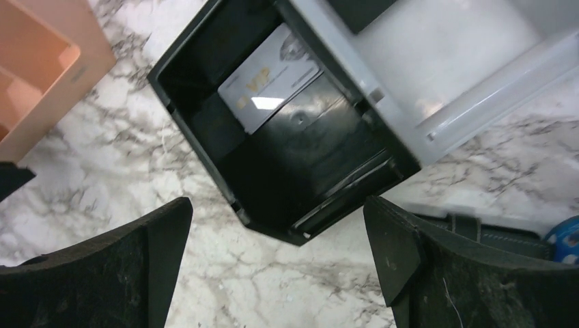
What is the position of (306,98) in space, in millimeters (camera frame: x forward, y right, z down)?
(260, 13, -59)

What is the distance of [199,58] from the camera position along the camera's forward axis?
232 millimetres

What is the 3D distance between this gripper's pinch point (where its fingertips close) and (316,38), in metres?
0.10

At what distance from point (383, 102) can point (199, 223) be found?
24.4cm

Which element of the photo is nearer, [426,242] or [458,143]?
[426,242]

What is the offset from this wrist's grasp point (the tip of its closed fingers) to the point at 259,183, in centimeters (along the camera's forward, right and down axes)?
(9.7, -2.0, -0.4)

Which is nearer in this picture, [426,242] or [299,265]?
[426,242]

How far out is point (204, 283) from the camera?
339 millimetres

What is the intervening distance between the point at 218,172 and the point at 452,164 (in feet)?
0.59

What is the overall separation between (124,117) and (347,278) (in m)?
0.30

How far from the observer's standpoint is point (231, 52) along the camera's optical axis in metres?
0.25

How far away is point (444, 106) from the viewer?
0.744ft

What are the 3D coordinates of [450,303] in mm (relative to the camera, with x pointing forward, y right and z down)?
(72, 39, 34)

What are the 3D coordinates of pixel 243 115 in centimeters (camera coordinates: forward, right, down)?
(28.1, -4.6, -4.8)

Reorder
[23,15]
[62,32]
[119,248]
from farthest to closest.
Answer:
[23,15] > [62,32] > [119,248]

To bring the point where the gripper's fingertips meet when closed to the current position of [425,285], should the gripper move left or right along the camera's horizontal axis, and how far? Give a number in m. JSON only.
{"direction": "right", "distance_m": 0.046}

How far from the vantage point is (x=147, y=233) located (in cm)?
10.1

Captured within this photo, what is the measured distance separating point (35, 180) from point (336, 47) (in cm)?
48.3

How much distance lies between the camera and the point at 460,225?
0.22 m

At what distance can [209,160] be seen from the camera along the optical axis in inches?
8.48

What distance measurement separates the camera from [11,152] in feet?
1.27

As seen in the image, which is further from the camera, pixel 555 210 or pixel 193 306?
pixel 193 306

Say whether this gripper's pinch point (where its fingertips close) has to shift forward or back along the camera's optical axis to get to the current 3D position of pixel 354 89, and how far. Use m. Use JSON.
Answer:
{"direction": "forward", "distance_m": 0.025}

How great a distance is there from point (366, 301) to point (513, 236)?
5.20 inches

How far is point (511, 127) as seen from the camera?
0.21 m

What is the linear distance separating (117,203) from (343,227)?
0.29 meters

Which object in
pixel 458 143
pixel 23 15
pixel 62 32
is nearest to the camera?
pixel 458 143
